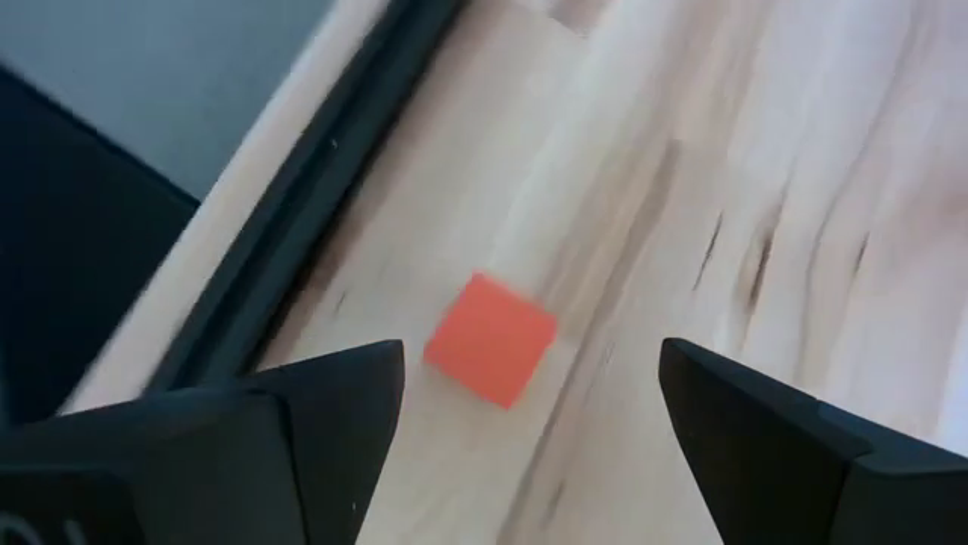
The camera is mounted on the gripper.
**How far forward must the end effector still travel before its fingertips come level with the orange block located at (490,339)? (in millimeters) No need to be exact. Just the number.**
25

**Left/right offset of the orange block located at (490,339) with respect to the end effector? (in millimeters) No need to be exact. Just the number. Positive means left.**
+10

